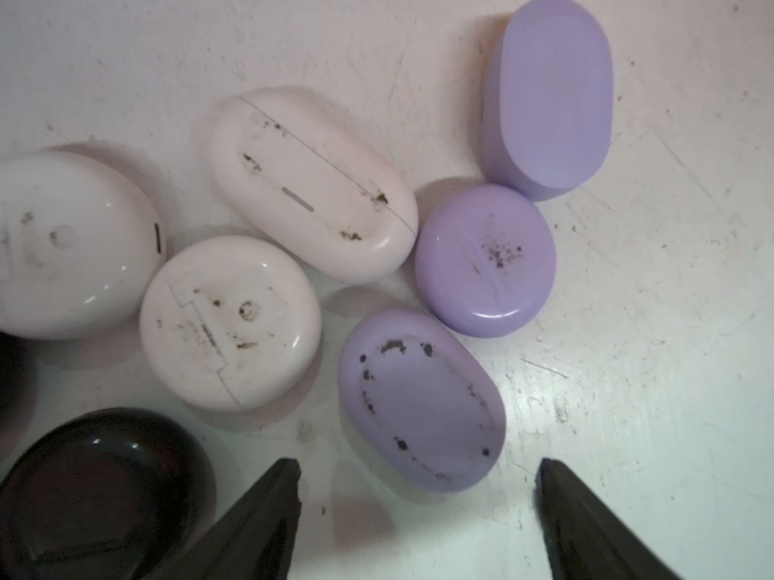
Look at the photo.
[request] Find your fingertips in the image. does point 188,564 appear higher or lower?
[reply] Lower
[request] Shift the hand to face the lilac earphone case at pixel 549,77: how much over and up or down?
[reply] Right 4.5 cm; up 9.8 cm
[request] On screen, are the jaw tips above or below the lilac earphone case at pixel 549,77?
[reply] Below
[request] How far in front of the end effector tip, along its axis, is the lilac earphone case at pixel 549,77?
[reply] About 7.0 cm
